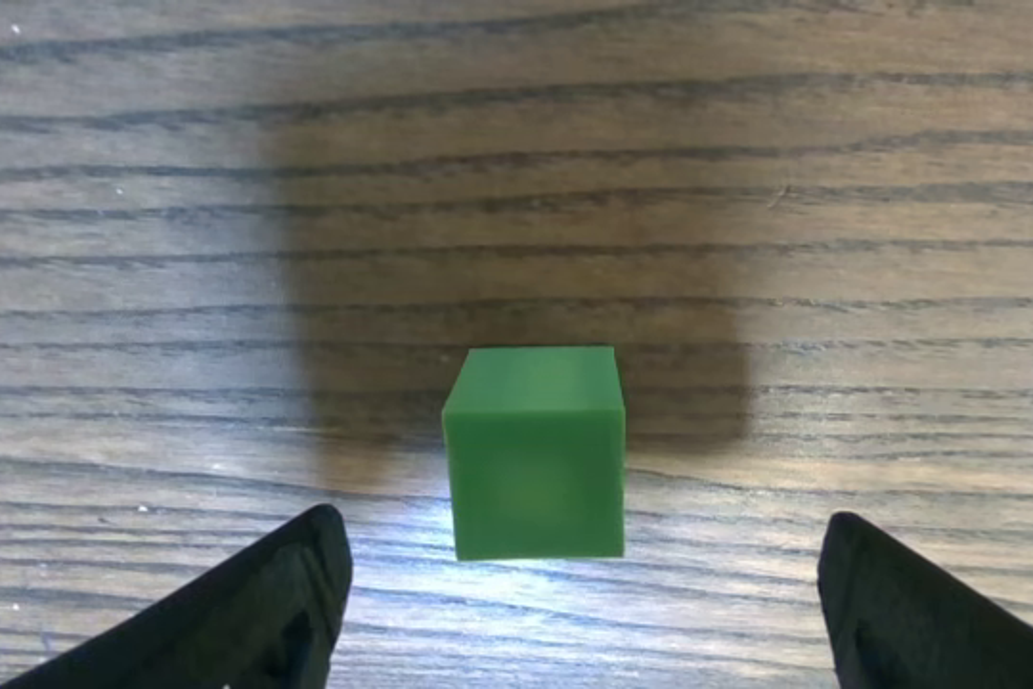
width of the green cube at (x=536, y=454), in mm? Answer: Best guess: 26 mm.
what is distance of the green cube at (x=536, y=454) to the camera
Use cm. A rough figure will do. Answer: 9 cm, roughly.
